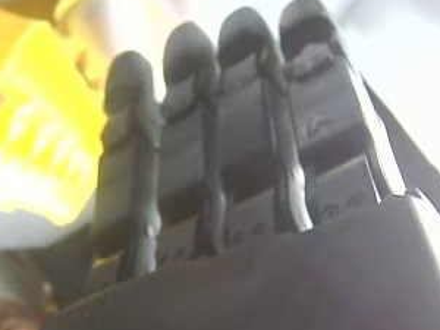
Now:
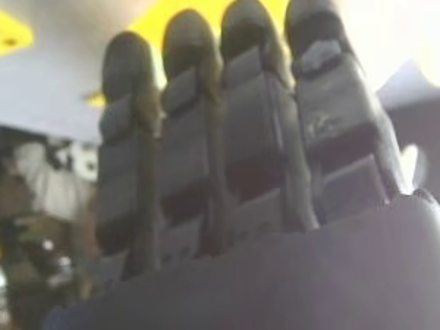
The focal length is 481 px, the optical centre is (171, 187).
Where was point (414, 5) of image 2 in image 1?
[177, 16]
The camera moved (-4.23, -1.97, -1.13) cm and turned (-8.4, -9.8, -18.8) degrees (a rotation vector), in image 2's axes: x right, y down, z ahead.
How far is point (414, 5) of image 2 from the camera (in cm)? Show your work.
Same point in image 1: (177, 16)
Lens distortion: small
Without the rotation = (177, 16) rotated by (8.4, 9.8, 18.8) degrees = (335, -47)
Disparity in x = 335 - 414 = -79 px
Pixels from centre = 335 - 171 = 164 px
Depth = (focal length × move right - pixels from centre × move ahead) / disparity = (481 × (-4.23) - 164 × (-1.13)) / (-79) = (-2034.63 - (-185.32)) / (-79) = -1849.31 / (-79) = 23.4 cm
